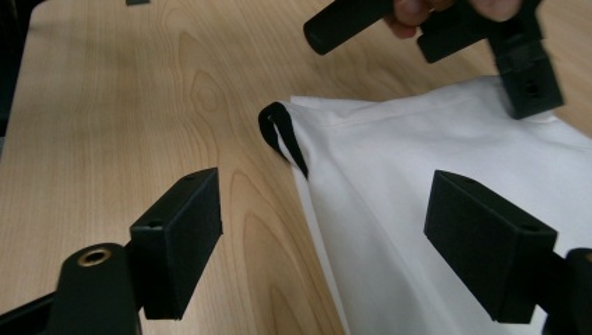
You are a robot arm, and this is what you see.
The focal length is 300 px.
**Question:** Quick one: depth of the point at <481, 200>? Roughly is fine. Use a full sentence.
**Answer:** The point at <481, 200> sits 0.08 m from the camera.

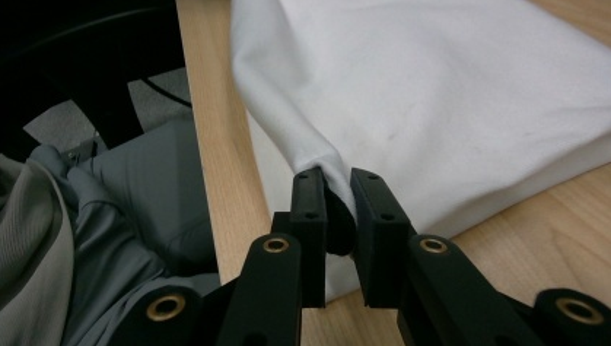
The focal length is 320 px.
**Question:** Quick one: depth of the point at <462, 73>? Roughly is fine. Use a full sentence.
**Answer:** The point at <462, 73> sits 0.17 m from the camera.

